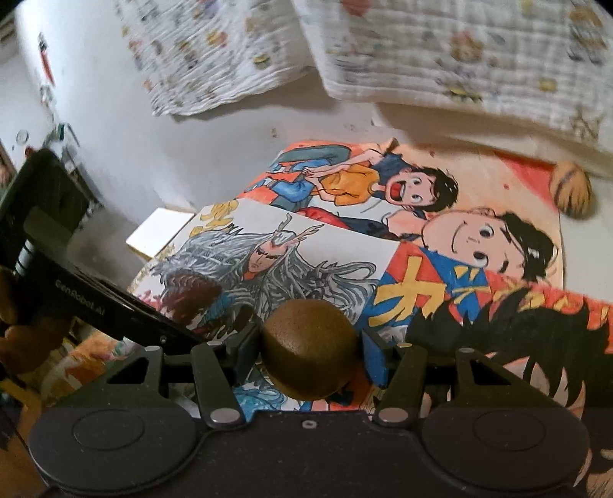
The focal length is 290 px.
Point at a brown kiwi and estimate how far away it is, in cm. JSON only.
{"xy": [308, 344], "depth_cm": 13.1}
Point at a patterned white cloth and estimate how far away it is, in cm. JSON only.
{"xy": [459, 57], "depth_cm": 17.8}
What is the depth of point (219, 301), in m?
0.240
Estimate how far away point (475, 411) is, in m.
0.050
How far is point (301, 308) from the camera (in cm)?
14.6
